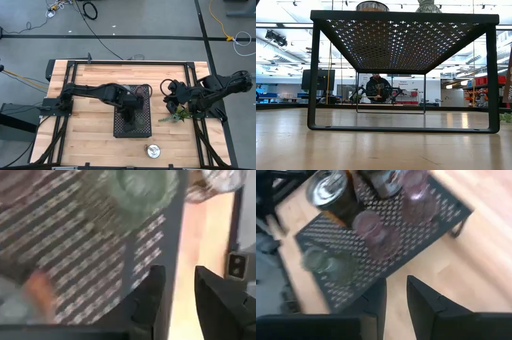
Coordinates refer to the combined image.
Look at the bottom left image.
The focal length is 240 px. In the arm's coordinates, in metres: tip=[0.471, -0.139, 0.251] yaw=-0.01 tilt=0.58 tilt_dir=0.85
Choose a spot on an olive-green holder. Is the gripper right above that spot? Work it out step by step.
Olive-green holder: at (135, 175)
Where the gripper would land: (120, 267)
Offset right in the picture ~ -0.013 m, ignoring height (the point only appears right of the landing spot because of the viewpoint)
Offset up in the picture ~ 0.057 m
Picture right, in the arm's axes = (cos(yaw), sin(yaw)) = (cos(-0.01), sin(-0.01)) = (1.000, -0.010)
Picture up, in the arm's axes = (-sin(yaw), cos(yaw)) = (0.010, 1.000)
Move = offset right * picture right + offset up * picture up = -0.013 * (1.000, -0.010) + 0.057 * (0.010, 1.000) = (-0.012, 0.057) m
New position = tip + move = (0.471, -0.139) + (-0.012, 0.057) = (0.459, -0.082) m
Distance to move = sqrt((-0.012)**2 + 0.057**2) = 0.058 m
Lined up (within 0.02 m)? 0.058 >= 0.02, so no
